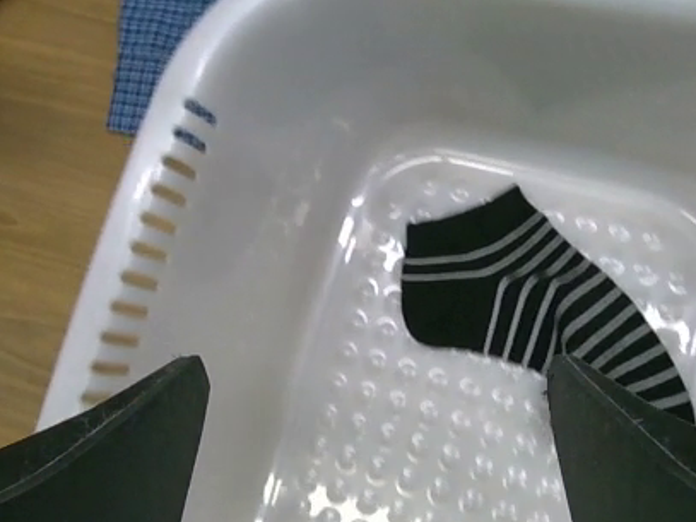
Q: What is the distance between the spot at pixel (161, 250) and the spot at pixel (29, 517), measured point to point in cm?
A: 19.8
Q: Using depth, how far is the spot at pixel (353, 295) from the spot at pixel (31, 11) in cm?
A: 31.5
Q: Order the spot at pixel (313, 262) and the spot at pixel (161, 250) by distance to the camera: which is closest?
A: spot at pixel (161, 250)
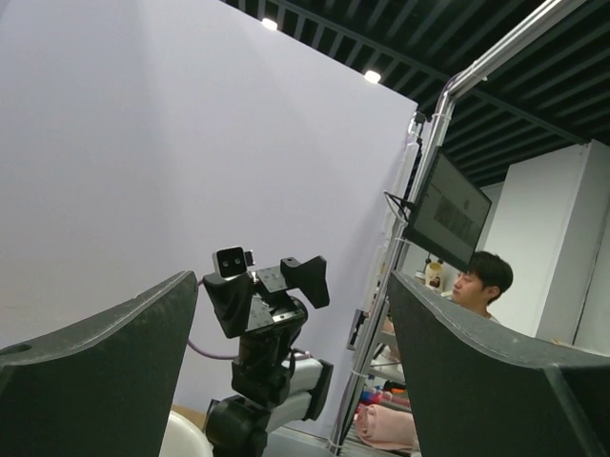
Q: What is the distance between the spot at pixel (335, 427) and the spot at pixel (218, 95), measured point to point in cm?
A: 84.1
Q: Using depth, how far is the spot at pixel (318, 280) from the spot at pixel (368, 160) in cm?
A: 63.2
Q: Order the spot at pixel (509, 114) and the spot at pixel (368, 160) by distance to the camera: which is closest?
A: spot at pixel (368, 160)
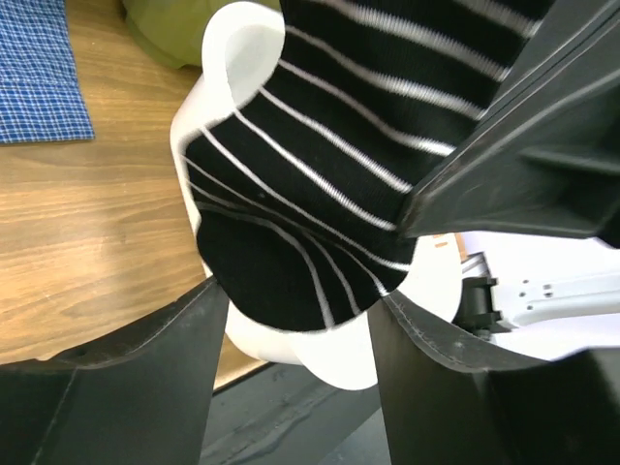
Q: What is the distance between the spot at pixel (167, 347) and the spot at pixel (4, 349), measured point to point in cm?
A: 27.4
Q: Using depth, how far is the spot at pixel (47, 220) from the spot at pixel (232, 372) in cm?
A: 22.1
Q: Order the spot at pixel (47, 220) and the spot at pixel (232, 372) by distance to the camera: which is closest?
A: spot at pixel (47, 220)
